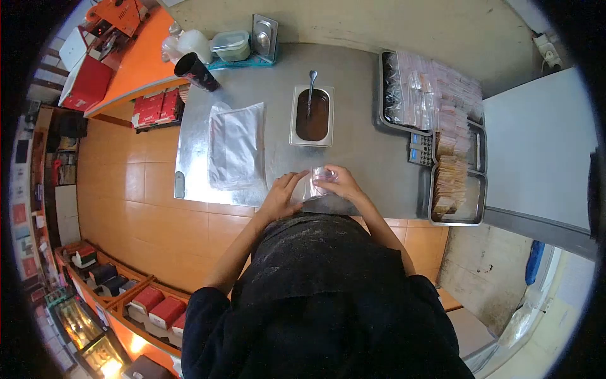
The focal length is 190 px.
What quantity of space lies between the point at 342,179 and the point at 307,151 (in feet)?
0.504

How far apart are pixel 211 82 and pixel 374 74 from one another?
1.843ft

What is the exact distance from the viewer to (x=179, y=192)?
59.6 cm

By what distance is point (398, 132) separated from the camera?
1.934ft

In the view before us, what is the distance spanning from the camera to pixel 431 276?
146.7 centimetres

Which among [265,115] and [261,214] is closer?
[261,214]

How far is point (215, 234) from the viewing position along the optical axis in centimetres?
142.0

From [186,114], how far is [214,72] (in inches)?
7.31

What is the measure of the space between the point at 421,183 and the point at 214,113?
76.1 centimetres

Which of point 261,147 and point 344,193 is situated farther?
point 261,147

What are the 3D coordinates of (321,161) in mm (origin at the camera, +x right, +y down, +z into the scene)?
(46, -110, 601)

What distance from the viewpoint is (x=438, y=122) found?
1.643ft

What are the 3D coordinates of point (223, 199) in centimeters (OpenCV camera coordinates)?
(-26.9, 1.0, 59.3)

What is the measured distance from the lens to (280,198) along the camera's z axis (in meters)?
0.480

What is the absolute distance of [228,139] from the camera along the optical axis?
22.08 inches

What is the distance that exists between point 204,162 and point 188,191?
125 mm

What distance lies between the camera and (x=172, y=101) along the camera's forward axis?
1.069 meters

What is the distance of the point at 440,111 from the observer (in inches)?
19.44

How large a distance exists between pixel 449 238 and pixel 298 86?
1.698 metres

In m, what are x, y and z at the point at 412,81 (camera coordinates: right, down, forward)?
(0.349, -0.377, 0.489)

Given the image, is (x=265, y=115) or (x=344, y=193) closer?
(x=344, y=193)
